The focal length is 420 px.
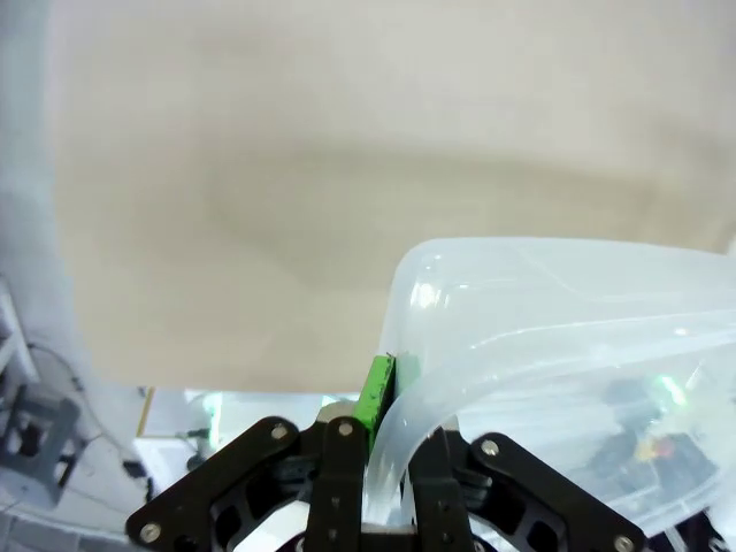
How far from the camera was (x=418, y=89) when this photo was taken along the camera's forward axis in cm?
24.7

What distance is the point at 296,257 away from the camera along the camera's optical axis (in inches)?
11.73

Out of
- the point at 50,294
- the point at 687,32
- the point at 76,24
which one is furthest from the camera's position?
the point at 50,294

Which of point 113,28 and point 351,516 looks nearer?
point 351,516

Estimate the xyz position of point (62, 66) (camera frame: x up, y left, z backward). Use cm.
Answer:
(14.2, 20.1, -19.4)

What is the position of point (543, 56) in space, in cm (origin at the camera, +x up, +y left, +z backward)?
(15.7, -12.2, -24.3)

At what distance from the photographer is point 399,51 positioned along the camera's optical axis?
9.13 inches

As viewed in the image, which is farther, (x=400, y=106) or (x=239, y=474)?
(x=400, y=106)

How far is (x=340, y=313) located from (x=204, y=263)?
113mm

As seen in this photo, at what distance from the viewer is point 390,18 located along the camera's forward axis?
220 millimetres

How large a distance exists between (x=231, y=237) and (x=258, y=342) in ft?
0.314

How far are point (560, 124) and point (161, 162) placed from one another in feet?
0.929

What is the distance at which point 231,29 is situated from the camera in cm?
20.9

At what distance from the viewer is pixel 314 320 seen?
33.0cm

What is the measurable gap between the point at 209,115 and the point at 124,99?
6.1 cm

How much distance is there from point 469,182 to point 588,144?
10.6cm

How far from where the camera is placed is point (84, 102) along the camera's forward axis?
0.693ft

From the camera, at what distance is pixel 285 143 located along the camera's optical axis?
0.831 feet

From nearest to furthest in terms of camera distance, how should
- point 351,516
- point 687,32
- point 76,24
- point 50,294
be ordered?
point 351,516, point 76,24, point 687,32, point 50,294

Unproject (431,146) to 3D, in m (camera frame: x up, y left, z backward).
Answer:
(0.091, -0.043, -0.269)

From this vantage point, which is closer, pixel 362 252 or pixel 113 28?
pixel 113 28

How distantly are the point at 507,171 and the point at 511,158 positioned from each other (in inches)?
0.42

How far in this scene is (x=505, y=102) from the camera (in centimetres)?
25.8
